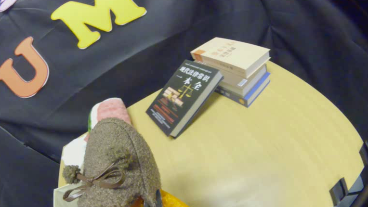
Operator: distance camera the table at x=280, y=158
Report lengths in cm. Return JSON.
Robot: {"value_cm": 31.6}
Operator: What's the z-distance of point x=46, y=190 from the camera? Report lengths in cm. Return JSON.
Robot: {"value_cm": 54.7}
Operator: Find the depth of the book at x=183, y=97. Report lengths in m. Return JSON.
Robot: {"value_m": 0.492}
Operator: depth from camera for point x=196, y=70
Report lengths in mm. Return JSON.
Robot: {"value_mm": 515}
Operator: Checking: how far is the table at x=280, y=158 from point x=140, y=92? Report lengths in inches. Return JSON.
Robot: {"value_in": 27.4}
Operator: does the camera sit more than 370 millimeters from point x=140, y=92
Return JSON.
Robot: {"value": true}
